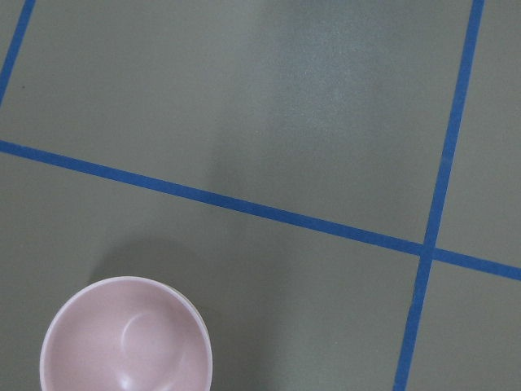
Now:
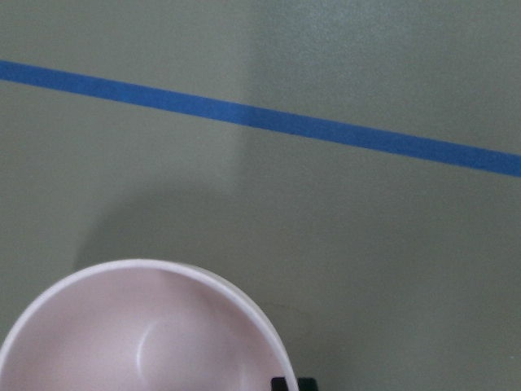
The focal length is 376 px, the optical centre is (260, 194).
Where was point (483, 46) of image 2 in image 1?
[324, 163]
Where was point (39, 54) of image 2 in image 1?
[72, 150]
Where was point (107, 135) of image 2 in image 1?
[109, 200]
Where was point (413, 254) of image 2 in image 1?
[282, 278]
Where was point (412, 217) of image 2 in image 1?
[282, 256]
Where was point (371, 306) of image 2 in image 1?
[256, 309]
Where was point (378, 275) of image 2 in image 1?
[261, 290]
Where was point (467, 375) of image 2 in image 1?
[310, 353]
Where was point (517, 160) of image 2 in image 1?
[340, 227]
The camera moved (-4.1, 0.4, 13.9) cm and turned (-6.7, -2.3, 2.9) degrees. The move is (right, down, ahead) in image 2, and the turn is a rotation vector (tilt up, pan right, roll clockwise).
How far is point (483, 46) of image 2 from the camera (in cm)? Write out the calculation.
In image 1: (324, 163)
Lens distortion: small
With the camera's turn undone = (324, 163) rotated by (6.7, 2.3, -2.9) degrees = (338, 114)
Disparity in x = 338 - 483 = -145 px
Pixels from centre = 338 - 260 = 78 px
Depth = (focal length · move right - pixels from centre · move ahead) / disparity = (376 · (-4.1) - 78 · 13.9) / (-145) = (-1541.6 - 1084.2) / (-145) = -2625.8 / (-145) = 18.1 cm
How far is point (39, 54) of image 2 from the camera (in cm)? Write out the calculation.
In image 1: (72, 150)
Lens distortion: small
With the camera's turn undone = (72, 150) rotated by (6.7, 2.3, -2.9) degrees = (84, 115)
Disparity in y = 115 - 54 = 61 px
Pixels from centre = 115 - 194 = -79 px
Depth = (focal length · move down - pixels from centre · move ahead) / disparity = (376 · 0.4 - (-79) · 13.9) / 61 = (150.4 - (-1098.1)) / 61 = 1248.5 / 61 = 20.5 cm
